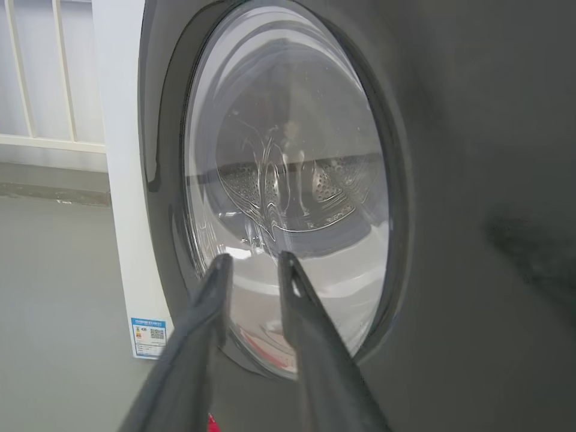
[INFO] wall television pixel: not in this picture
[INFO] depth at the surface at (80, 410): 48 cm
[INFO] blue label in frame: yes
[INFO] which farther the surface at (18, 101) vs the surface at (41, 373): the surface at (18, 101)
